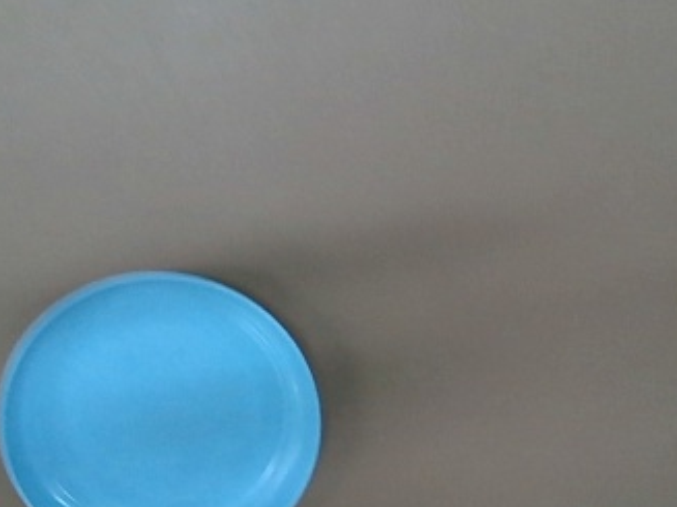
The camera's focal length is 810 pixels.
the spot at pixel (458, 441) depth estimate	0.541 m.
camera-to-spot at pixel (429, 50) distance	0.493 m.
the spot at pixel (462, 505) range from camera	0.550 m.
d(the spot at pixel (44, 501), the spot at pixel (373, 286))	0.251 m.
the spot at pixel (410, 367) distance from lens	0.527 m.
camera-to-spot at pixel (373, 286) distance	0.514 m.
